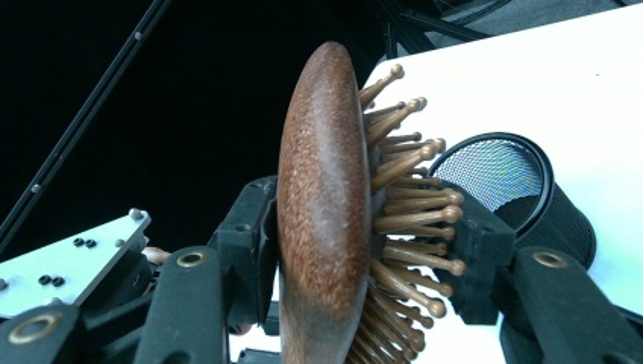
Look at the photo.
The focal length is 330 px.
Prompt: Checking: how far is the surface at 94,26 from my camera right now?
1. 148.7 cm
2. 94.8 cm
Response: 2.

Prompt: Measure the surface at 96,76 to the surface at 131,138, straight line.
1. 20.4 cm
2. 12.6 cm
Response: 1.

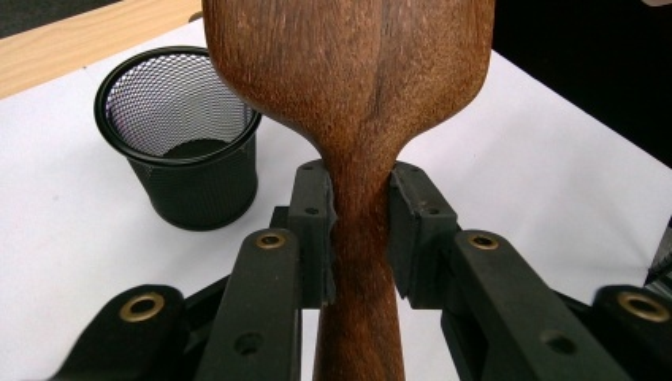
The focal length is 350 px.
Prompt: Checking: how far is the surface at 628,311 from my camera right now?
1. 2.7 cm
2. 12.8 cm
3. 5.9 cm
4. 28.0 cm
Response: 3.

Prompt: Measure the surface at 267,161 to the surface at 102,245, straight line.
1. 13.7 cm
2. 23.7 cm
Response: 1.

